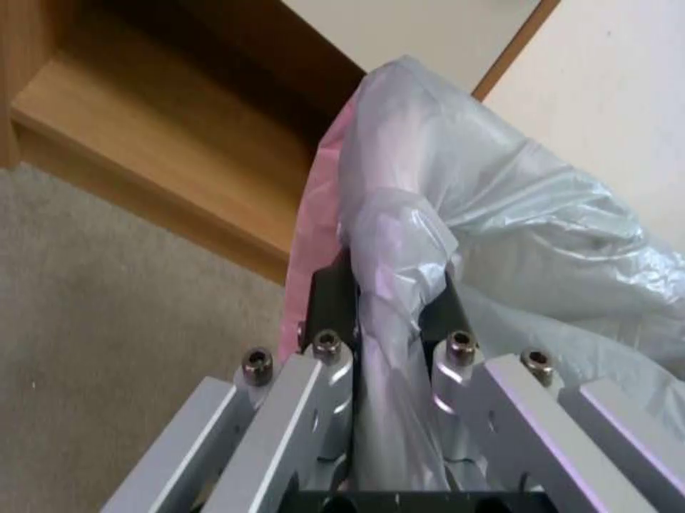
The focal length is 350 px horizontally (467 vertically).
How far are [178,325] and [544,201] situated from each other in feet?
1.259

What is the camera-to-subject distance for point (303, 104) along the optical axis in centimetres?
60.8

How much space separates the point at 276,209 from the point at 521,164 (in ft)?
1.212

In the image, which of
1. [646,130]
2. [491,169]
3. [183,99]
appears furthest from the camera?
[646,130]

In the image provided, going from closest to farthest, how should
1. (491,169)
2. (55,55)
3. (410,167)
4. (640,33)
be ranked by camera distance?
(410,167) → (491,169) → (55,55) → (640,33)

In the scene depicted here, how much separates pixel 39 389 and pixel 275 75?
0.460 meters

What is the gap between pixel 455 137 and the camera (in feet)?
0.394

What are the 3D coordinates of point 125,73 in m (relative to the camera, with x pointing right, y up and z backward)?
(-0.261, 0.165, -0.414)

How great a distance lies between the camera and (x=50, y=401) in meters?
0.309

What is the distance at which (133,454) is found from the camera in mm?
330

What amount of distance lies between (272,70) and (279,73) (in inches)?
0.43

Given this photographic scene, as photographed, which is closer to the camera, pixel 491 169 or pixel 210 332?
pixel 491 169

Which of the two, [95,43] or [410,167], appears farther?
[95,43]

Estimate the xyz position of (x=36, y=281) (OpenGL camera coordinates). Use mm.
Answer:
(-302, -19, -338)

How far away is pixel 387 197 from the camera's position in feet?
0.334

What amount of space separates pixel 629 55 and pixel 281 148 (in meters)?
0.641

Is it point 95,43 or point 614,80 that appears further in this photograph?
point 614,80

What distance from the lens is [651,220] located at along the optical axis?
0.846 meters

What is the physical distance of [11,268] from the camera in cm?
33.1

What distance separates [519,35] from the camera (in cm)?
28.9

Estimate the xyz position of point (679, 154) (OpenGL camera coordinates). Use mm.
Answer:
(726, 164, -738)

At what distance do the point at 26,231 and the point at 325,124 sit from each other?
428mm

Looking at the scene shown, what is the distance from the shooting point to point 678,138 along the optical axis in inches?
28.18
